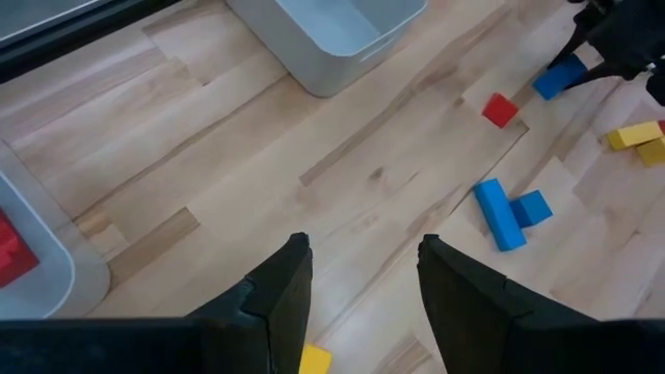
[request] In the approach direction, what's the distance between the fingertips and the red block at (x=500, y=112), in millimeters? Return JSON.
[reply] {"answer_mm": 316}
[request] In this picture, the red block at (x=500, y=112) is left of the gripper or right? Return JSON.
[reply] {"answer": "right"}
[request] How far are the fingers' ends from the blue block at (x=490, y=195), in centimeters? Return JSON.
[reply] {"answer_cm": 29.1}
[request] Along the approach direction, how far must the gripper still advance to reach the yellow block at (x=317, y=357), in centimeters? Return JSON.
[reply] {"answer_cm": 11.4}
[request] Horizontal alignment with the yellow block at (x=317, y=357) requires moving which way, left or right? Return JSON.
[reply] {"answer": "left"}
